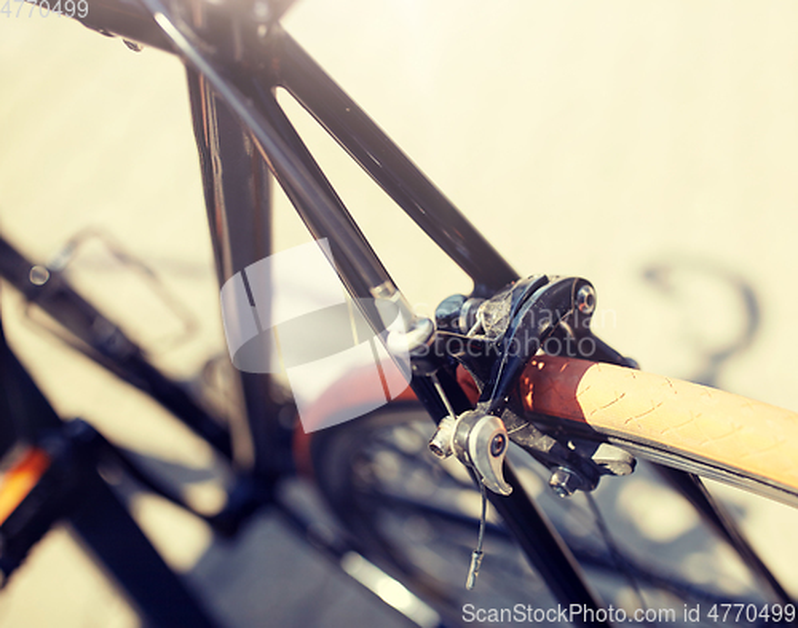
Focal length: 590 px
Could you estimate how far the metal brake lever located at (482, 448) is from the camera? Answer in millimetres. Approximately 226 millimetres.
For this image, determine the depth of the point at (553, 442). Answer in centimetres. 26.6 centimetres or so.
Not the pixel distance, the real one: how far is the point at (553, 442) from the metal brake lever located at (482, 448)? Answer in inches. Straight line: 2.2 inches.
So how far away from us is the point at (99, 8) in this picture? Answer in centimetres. Its depth is about 25.9 centimetres.
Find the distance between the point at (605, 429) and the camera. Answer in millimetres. 257 millimetres or so.
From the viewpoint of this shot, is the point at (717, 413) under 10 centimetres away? No
